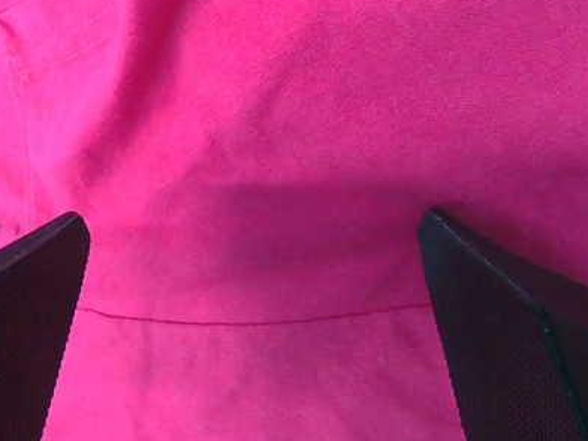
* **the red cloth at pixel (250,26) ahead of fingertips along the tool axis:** 1.9 inches.
